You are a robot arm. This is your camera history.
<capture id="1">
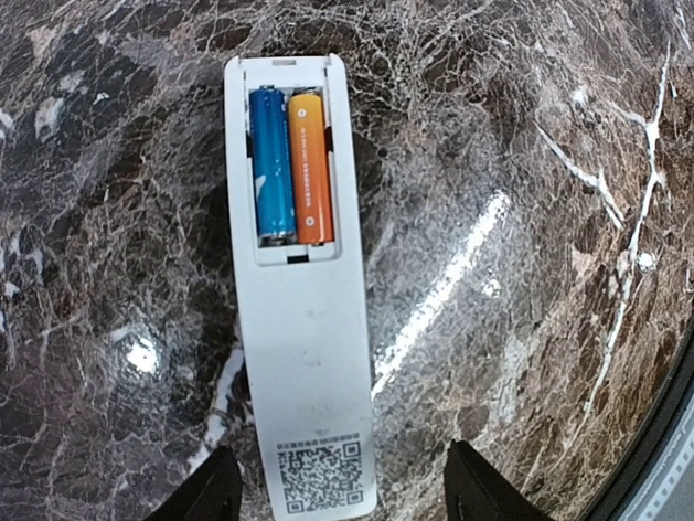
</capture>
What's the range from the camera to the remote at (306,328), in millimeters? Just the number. 102
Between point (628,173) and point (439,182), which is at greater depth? point (628,173)
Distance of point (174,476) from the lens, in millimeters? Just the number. 114
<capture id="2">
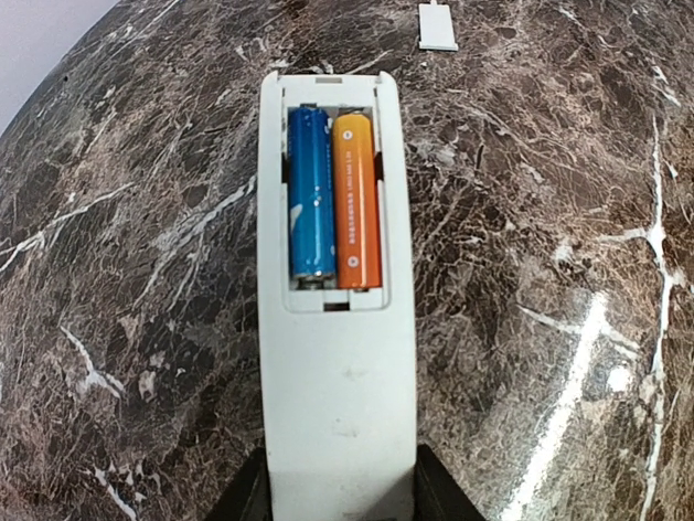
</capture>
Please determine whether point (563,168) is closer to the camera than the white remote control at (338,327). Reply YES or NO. NO
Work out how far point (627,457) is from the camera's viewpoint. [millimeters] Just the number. 131
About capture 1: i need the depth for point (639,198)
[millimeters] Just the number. 159
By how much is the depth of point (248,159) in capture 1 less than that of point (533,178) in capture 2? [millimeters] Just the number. 89
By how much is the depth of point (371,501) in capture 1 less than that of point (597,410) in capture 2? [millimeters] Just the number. 33
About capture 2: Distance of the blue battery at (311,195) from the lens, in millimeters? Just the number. 85
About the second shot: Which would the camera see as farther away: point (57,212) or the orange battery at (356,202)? point (57,212)
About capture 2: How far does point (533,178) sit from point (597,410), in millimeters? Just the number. 124
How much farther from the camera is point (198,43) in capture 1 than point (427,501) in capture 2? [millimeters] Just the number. 39
